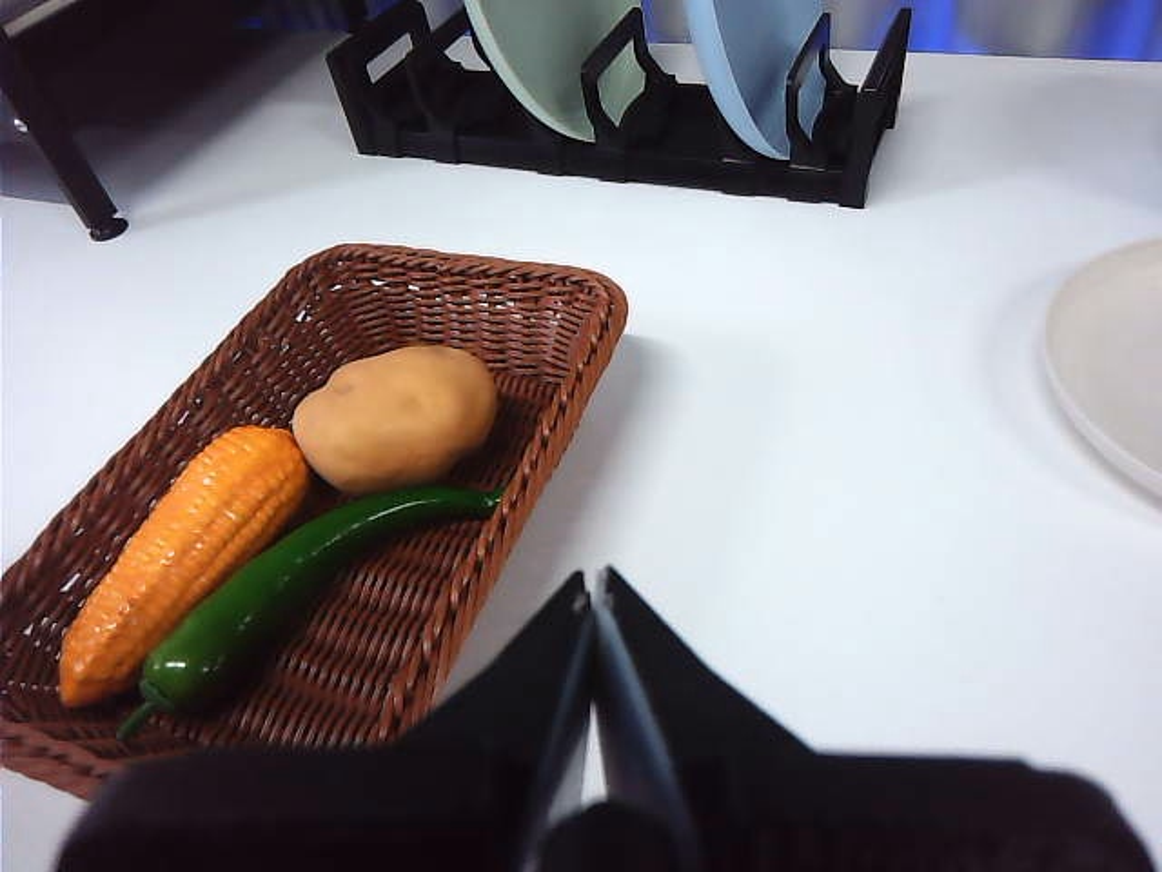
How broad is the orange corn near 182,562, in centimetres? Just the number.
3.9

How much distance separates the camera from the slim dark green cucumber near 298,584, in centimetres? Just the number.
33.7

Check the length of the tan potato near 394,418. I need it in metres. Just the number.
0.091

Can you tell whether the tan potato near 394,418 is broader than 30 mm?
Yes.

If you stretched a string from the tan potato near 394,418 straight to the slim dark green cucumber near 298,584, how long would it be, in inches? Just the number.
3.1

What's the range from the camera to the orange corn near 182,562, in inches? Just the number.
13.1

